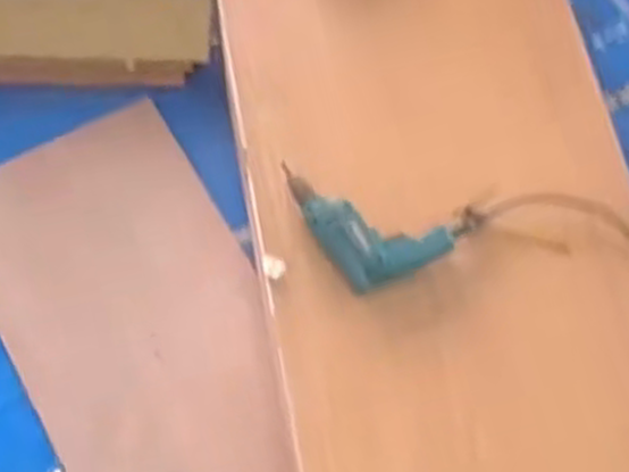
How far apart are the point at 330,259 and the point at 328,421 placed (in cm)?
24.9

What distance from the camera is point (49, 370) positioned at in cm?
145.6

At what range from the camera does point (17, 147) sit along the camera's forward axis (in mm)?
1675

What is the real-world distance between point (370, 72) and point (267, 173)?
0.284 meters

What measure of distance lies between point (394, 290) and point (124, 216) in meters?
0.459

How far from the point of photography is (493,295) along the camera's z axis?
142.6 centimetres

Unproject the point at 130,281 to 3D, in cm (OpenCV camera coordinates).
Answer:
(-30.7, 7.5, 147.8)

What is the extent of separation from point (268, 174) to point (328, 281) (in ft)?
0.687

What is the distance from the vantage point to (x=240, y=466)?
1442 millimetres

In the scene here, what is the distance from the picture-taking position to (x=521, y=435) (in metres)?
1.352

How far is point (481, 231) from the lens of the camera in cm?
145.6

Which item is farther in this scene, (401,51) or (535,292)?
(401,51)

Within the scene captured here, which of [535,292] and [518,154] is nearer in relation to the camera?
[535,292]

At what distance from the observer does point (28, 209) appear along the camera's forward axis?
57.96 inches

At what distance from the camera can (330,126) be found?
1.545 meters

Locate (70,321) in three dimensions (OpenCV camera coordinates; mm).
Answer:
(-407, 142, 1467)

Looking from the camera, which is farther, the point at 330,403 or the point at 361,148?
the point at 361,148

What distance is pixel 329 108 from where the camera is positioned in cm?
156.5

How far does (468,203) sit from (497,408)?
342mm

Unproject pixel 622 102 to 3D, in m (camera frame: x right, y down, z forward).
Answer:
(0.590, -0.256, 1.891)

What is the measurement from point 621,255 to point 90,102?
3.253 ft
